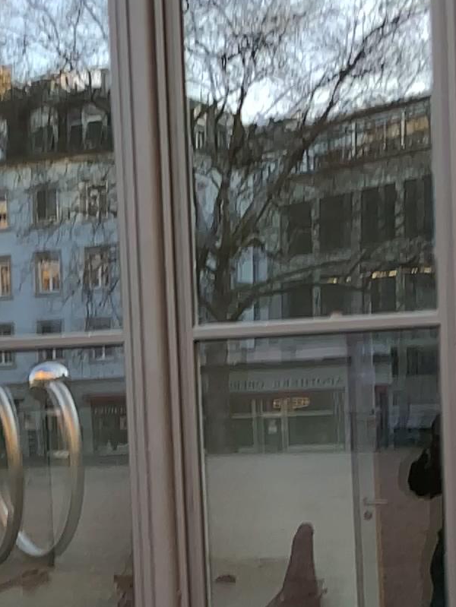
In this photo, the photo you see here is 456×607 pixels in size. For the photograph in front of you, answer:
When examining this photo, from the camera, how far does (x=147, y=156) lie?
2.19 m

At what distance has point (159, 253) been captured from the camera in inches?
85.8

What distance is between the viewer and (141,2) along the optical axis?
7.23ft

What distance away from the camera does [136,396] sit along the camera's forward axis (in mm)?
2187
